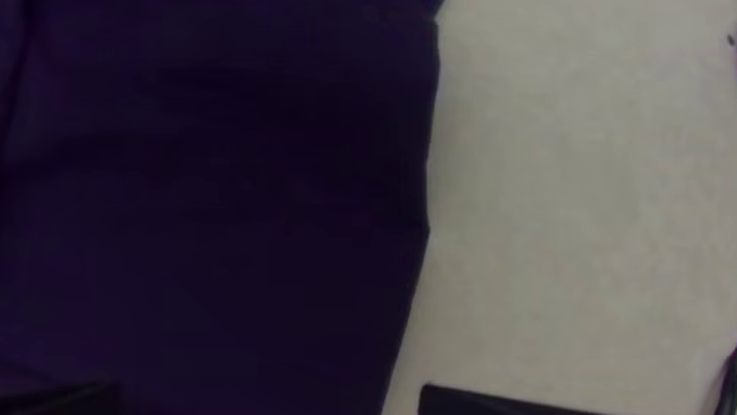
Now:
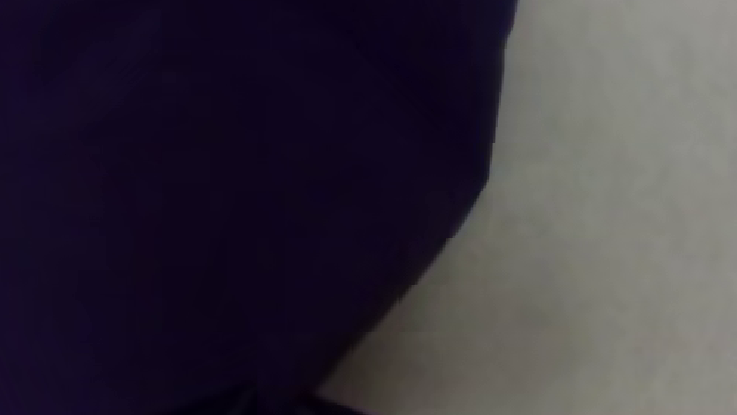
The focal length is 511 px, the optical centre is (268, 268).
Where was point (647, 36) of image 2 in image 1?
[536, 140]
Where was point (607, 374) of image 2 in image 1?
[508, 357]
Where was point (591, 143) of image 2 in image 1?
[490, 215]
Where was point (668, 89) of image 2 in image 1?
[550, 174]
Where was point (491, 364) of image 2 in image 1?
[427, 348]
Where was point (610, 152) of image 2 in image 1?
[504, 219]
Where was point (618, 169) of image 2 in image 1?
[509, 229]
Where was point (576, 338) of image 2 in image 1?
[483, 333]
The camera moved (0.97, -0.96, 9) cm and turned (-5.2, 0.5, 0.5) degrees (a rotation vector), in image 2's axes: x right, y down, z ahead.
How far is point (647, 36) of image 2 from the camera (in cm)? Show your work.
Same point in image 1: (536, 140)
Lens distortion: too large to triangulate
Depth by eye ≈ 10.2 cm
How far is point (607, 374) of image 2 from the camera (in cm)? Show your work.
Same point in image 1: (508, 357)
Lens distortion: too large to triangulate
Depth by eye ≈ 11.5 cm
